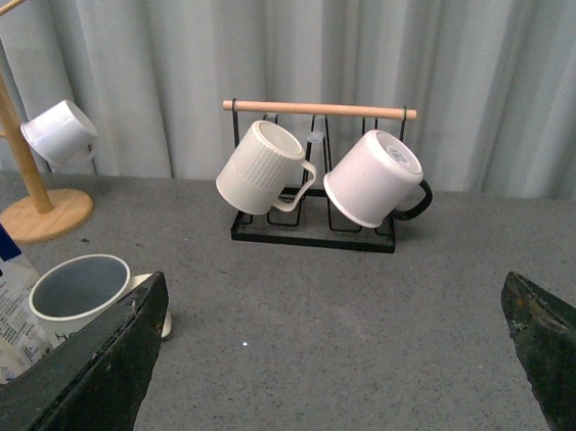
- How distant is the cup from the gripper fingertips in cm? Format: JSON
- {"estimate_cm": 36.4}
